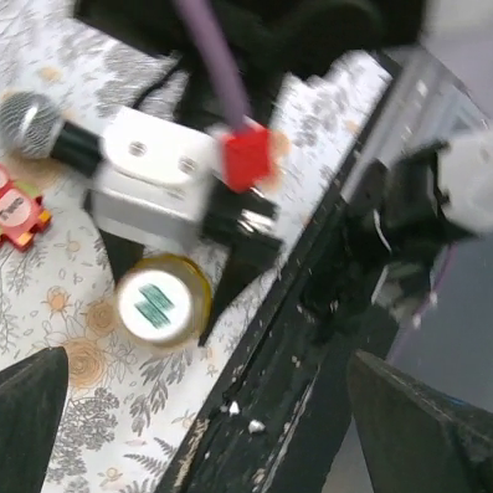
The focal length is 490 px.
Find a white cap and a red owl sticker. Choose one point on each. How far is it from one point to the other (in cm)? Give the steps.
White cap: pixel (154, 301), depth ≈ 20.5 cm
Red owl sticker: pixel (3, 204), depth ≈ 37.6 cm
Difference across the image ≈ 15.8 cm
Depth difference = 37.6 - 20.5 = 17.1 cm
Straight-line distance = sqrt(difference across the image^2 + depth difference^2) = sqrt(15.8^2 + 17.1^2) = 23.3 cm
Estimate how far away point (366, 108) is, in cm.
56.5
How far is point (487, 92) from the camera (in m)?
0.62
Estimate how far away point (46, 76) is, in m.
0.43
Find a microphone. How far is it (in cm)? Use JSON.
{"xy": [36, 131], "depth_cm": 37.0}
